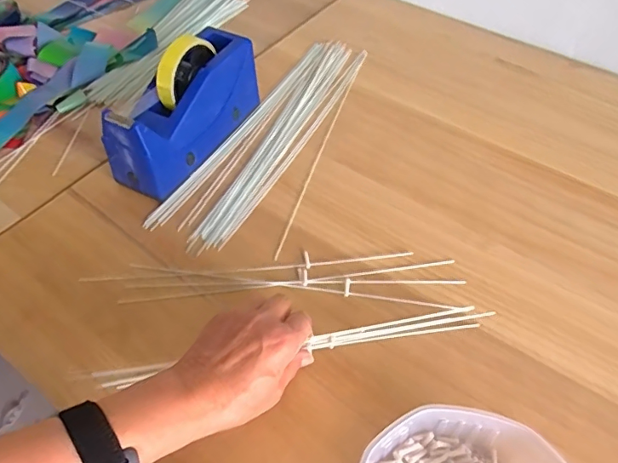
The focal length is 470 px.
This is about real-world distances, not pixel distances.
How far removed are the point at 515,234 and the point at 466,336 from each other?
0.464ft

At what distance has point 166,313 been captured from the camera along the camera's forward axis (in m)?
0.431

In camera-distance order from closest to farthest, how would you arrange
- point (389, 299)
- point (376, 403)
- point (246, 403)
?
point (246, 403) < point (376, 403) < point (389, 299)

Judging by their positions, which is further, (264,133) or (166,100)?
(264,133)

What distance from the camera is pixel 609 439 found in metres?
0.378

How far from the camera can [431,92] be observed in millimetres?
664

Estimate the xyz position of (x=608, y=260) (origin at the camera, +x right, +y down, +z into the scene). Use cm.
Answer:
(30.5, 3.0, 48.4)

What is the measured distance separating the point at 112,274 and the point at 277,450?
227mm

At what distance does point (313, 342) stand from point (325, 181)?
0.685ft

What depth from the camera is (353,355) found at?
1.361 ft

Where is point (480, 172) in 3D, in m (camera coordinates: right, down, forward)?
(0.203, -0.070, 0.561)

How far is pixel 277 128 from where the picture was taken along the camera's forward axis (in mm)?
598

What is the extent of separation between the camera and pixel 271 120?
608 millimetres

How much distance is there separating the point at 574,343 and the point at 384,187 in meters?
0.244

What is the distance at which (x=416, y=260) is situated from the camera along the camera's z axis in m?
0.478

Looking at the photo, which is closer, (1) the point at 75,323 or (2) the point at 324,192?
(1) the point at 75,323

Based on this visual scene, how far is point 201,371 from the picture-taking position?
0.331 meters

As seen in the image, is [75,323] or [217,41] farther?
[217,41]

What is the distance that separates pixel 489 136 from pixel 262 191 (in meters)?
0.308

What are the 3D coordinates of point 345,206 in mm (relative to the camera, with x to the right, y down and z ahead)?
(40, -28, 522)

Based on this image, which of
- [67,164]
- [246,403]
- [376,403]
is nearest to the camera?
[246,403]

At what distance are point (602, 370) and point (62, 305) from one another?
1.592ft

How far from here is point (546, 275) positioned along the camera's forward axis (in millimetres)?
475
